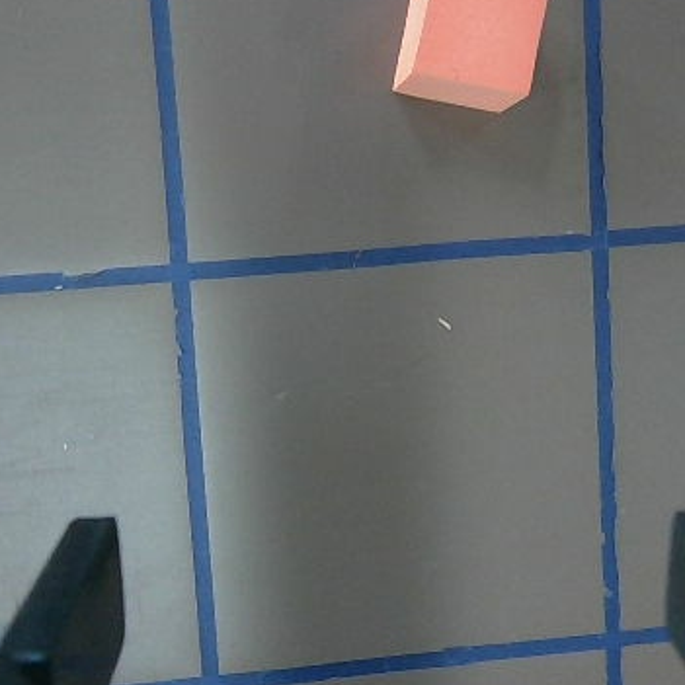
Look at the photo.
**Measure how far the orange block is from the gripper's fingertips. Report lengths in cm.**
about 34.7 centimeters

